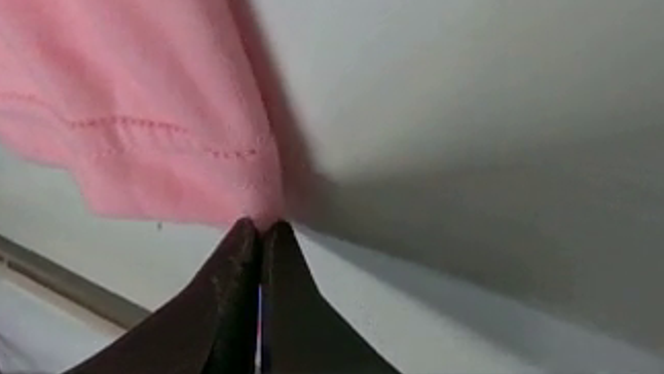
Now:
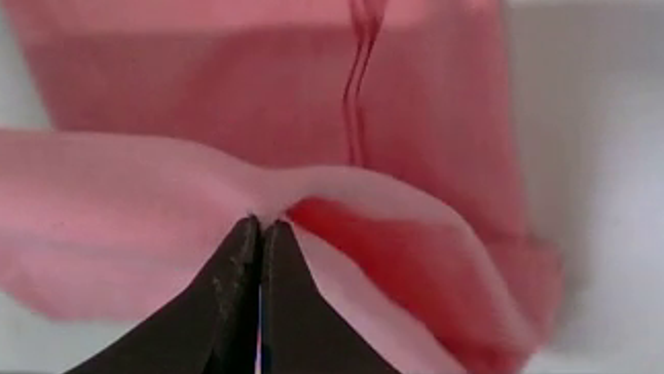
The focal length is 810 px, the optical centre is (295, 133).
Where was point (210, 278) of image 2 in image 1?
on the gripper
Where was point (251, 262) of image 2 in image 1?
on the gripper
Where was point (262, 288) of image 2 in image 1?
on the gripper
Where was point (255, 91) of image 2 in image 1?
out of view
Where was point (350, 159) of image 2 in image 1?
out of view
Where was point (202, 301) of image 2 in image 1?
on the gripper
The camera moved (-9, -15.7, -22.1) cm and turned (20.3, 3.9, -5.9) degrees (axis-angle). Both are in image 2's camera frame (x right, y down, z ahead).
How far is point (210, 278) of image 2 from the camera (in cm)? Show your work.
Same point in image 1: it moves with the camera, so can't triangulate
Depth by eye ≈ 11.2 cm
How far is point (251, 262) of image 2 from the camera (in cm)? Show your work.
Same point in image 1: it moves with the camera, so can't triangulate
Depth by eye ≈ 12.2 cm
